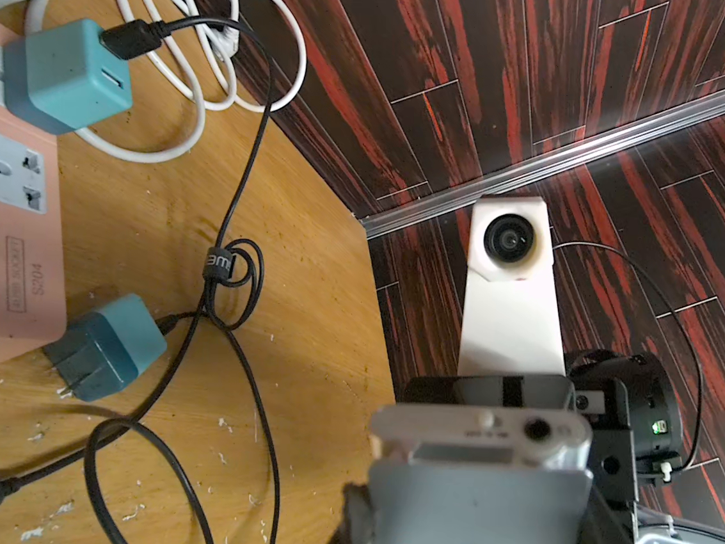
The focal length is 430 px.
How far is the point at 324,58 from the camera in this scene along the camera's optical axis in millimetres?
584

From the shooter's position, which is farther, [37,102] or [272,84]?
[272,84]

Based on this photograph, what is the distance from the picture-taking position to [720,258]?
2.158ft

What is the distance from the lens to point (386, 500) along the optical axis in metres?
0.084

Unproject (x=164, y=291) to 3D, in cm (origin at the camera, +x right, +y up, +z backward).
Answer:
(-13.7, -1.3, -35.9)

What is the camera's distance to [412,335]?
83.9 centimetres

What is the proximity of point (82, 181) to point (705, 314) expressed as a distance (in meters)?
0.839

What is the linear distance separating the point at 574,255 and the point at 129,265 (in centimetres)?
70.8

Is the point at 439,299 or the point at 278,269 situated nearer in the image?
the point at 278,269

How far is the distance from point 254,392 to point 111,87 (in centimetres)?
24.9

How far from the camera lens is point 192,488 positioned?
0.329m

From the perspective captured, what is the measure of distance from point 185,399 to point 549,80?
64.7cm

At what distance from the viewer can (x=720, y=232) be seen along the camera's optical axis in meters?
0.673

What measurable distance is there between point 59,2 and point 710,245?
2.986 ft

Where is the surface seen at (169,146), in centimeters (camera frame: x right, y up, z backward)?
(-15.5, 10.1, -41.4)

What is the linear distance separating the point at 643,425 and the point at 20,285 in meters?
0.309

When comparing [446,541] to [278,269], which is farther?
[278,269]

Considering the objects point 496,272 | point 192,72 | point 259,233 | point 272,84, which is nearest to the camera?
point 496,272

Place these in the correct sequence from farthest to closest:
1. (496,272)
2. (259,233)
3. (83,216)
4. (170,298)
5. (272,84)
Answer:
(272,84)
(259,233)
(170,298)
(83,216)
(496,272)

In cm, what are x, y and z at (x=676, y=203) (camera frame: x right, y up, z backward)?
(61.1, 12.6, -72.4)

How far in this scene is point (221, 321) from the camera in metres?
0.397

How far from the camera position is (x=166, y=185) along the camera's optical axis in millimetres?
399

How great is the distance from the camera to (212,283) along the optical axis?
38.3cm
